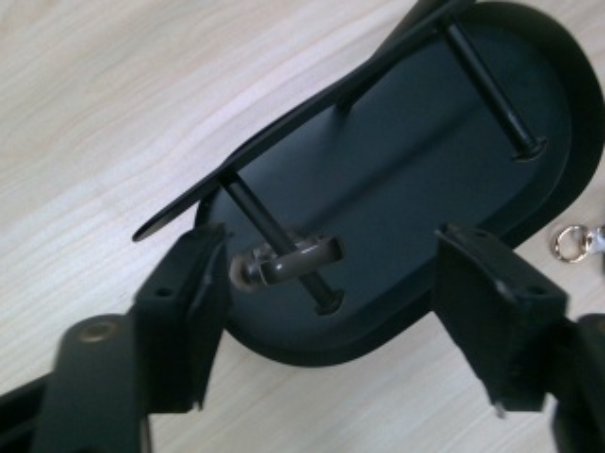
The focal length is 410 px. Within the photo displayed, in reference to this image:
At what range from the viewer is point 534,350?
73 mm

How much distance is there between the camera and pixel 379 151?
11.22 inches

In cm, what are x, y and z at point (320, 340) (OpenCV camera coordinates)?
(1.2, 7.8, 28.0)

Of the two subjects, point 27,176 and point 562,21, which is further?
point 562,21

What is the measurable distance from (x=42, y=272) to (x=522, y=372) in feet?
0.907

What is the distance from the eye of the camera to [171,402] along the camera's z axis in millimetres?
74

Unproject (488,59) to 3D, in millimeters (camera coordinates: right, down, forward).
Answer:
(133, -120, 295)

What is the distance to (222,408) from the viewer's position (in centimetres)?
27.2

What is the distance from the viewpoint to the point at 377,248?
0.286 metres

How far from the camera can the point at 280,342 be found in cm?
27.7

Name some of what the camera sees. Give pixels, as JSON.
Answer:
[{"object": "hanging clasp", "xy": [290, 261]}]

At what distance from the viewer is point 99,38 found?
264 mm

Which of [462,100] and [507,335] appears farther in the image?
[462,100]

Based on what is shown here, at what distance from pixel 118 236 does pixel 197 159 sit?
0.072 meters

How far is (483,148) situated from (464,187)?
0.032m

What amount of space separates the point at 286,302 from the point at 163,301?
0.213 meters

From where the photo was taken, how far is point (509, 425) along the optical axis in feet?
0.976

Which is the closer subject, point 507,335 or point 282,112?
point 507,335
